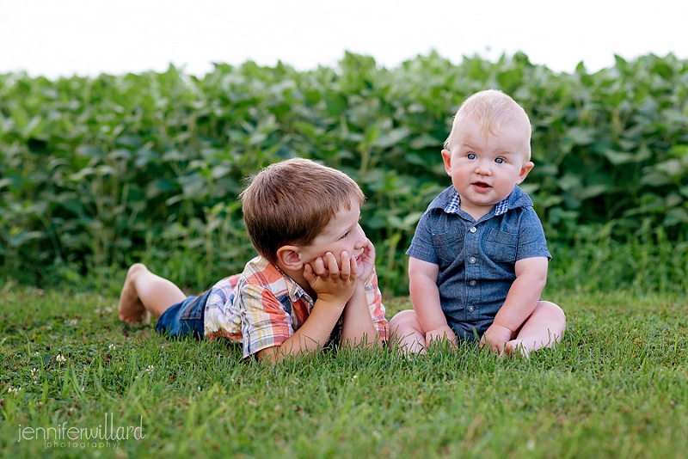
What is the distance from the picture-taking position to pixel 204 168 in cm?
477

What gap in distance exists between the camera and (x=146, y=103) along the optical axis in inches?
212

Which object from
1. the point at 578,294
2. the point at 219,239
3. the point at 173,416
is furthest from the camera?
the point at 219,239

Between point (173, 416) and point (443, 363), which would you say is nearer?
point (173, 416)

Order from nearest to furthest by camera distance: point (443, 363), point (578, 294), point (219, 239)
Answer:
point (443, 363) → point (578, 294) → point (219, 239)

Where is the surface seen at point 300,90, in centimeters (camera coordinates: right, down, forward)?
(-35, -113, 567)

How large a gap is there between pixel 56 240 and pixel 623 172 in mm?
4261

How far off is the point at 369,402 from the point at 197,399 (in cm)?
53

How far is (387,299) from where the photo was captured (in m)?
4.37

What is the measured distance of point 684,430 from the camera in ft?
5.89

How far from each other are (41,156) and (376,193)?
2.72m

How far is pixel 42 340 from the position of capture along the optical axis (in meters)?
3.14

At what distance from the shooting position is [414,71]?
6289mm

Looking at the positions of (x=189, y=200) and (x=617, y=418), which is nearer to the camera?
(x=617, y=418)

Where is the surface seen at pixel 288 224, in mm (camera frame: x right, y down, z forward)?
(-206, -18, 2592)

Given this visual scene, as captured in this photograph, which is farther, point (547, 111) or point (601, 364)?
point (547, 111)

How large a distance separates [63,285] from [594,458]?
4142mm

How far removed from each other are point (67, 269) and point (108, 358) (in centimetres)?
246

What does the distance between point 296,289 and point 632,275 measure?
9.30 ft

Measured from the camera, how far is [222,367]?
100 inches

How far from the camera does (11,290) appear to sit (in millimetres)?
4707

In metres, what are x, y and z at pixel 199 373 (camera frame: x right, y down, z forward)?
(-0.51, 0.51, 2.45)

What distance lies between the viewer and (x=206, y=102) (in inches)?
212
